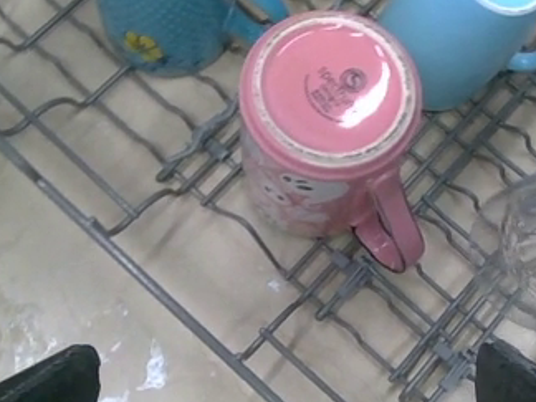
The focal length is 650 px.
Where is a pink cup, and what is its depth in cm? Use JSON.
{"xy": [330, 83], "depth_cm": 30.0}
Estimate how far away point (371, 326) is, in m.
0.40
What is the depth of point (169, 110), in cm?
41.4
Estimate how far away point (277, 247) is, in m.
0.41
